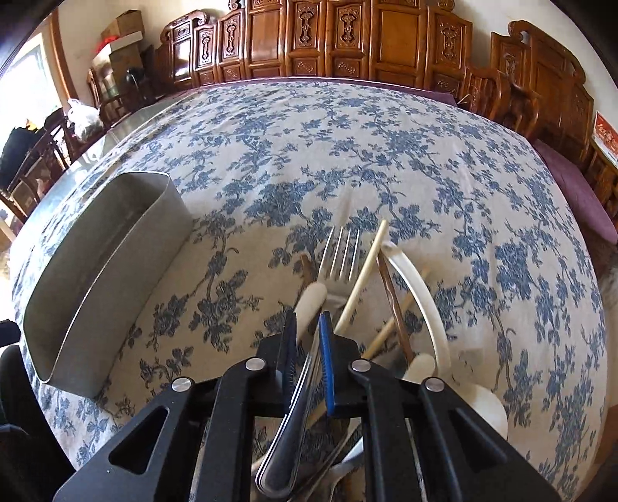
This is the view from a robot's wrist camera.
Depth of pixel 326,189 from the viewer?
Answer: 22.0 centimetres
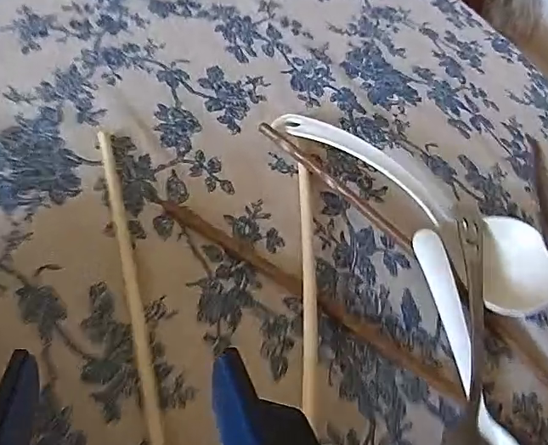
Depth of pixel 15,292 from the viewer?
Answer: 19.3 centimetres
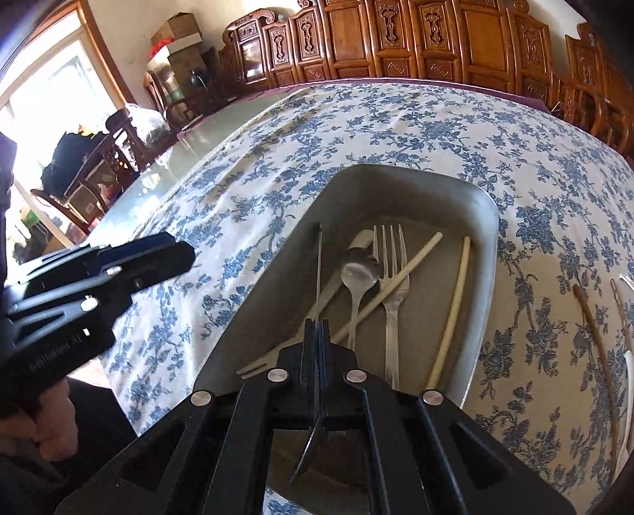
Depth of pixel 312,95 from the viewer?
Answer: 51.2 centimetres
